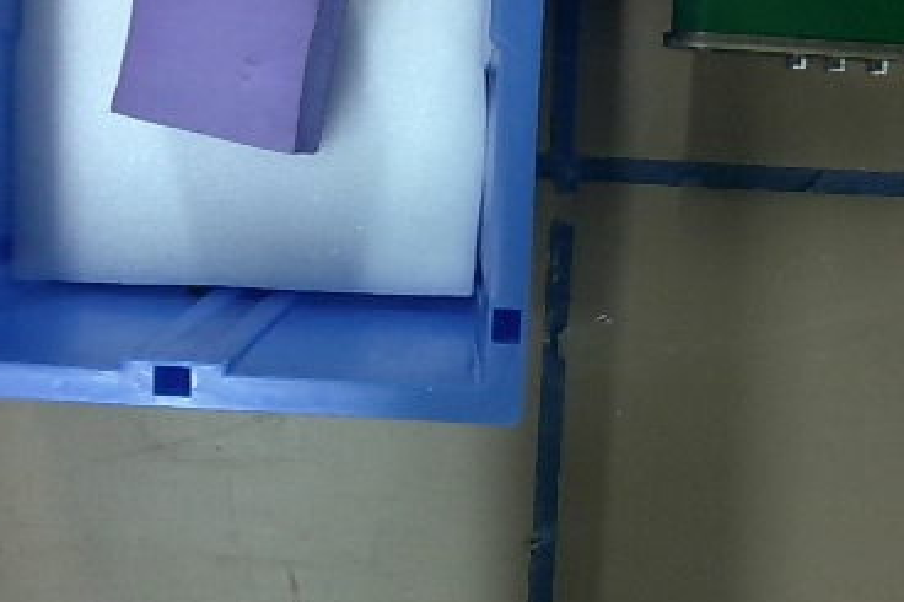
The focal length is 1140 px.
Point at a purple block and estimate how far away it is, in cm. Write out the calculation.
Position in the image: (234, 28)
Edge pixels: (130, 23), (332, 64)
Apparent size = √((332 − 130)² + (64 − 23)²) = 206 px
Actual size ≈ 6.7 cm
Distance = focal length × actual size / apparent size = 1140 × 6.7 / 206 = 37.1 cm
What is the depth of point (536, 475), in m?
0.48
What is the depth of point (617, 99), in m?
0.46
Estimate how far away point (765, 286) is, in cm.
46.8
